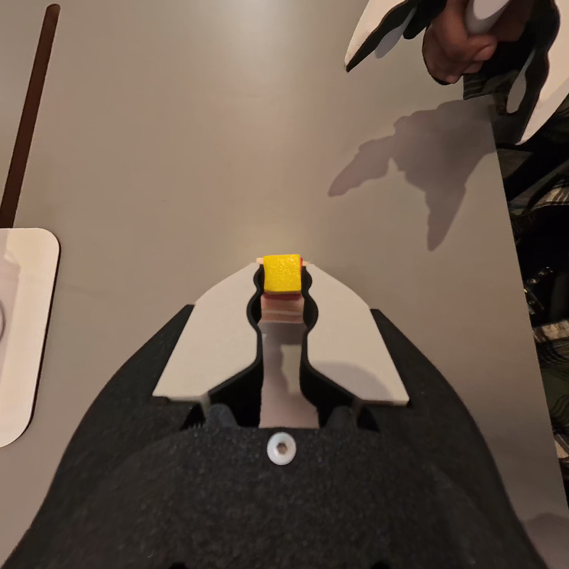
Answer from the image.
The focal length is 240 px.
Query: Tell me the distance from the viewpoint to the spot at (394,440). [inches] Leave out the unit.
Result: 2.2
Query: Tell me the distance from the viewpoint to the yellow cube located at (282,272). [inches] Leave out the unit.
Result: 5.0
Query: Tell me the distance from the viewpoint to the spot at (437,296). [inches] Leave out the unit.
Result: 10.4
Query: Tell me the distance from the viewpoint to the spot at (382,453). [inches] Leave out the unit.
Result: 1.9
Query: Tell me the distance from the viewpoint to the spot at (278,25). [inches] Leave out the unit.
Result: 13.1
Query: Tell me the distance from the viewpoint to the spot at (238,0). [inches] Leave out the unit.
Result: 13.5
